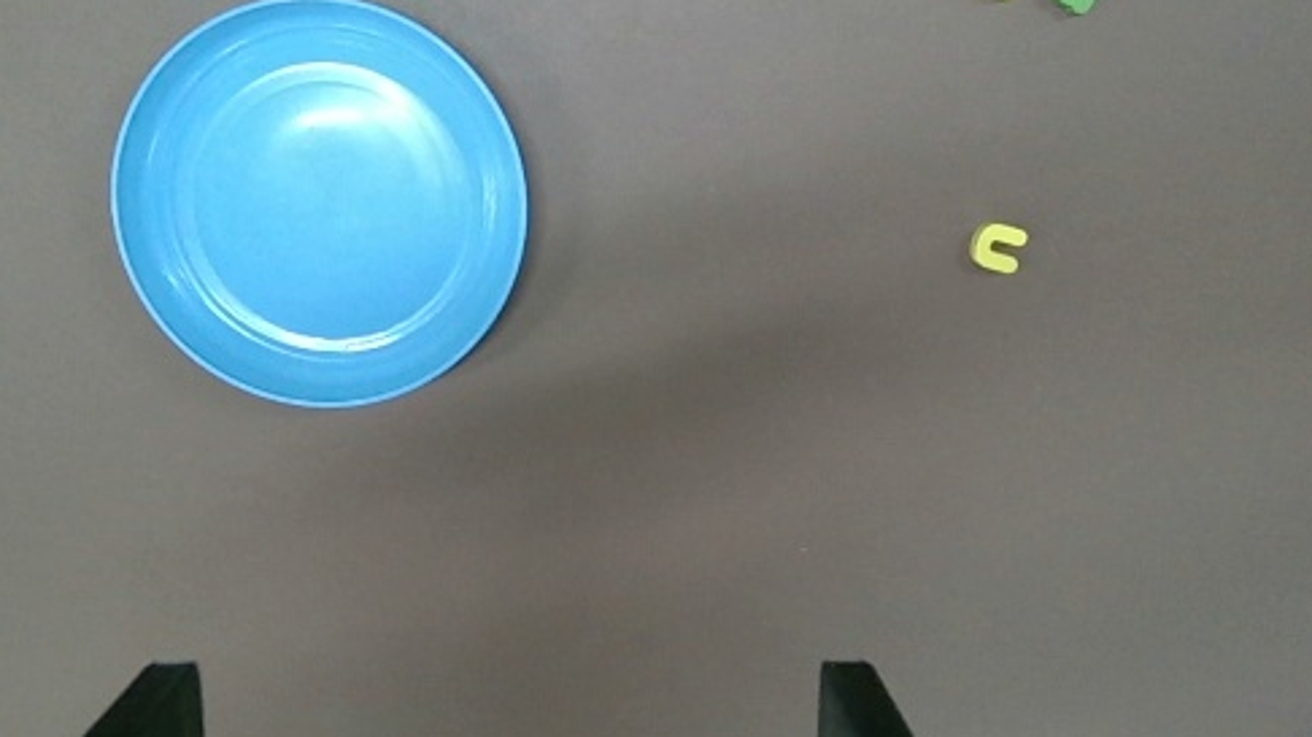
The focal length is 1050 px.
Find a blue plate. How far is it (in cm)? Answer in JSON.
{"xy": [317, 176], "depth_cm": 51.3}
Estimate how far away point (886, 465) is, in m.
0.552
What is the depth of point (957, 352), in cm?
54.1
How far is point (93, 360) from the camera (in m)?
0.537
